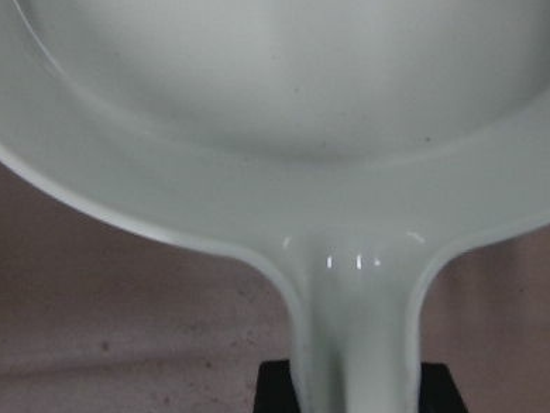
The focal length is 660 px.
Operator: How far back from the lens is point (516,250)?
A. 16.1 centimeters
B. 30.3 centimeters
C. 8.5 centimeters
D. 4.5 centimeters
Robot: B
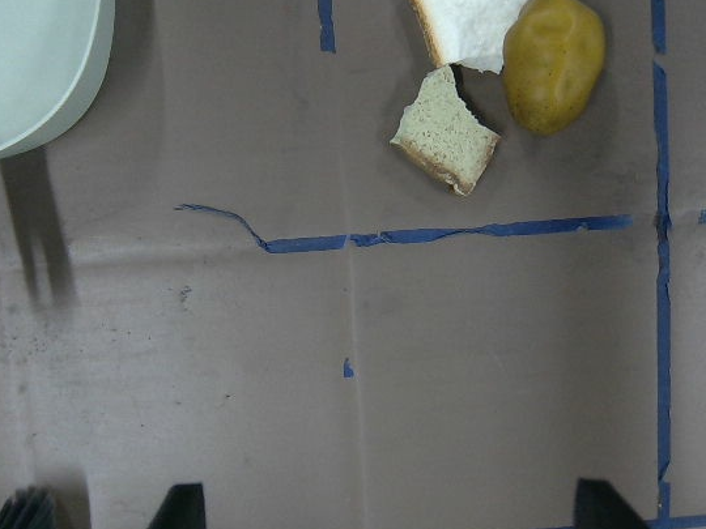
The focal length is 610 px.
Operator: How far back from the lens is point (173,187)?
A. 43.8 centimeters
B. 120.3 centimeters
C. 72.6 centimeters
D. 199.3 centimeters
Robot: A
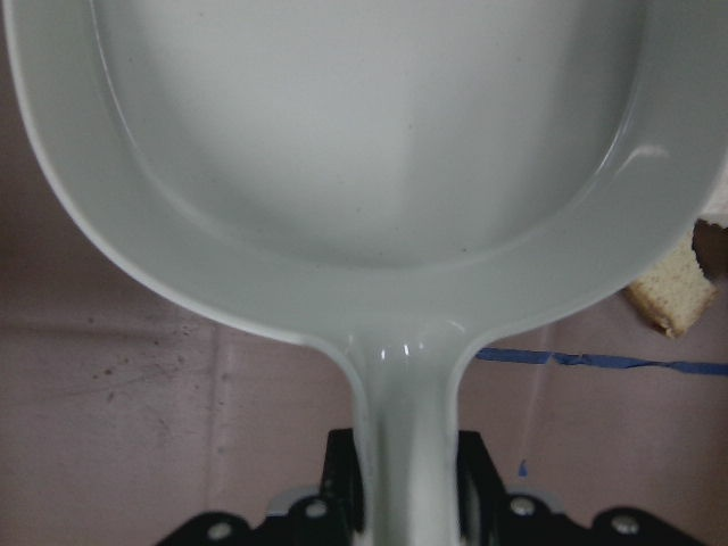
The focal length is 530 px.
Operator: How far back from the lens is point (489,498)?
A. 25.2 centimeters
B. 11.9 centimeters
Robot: B
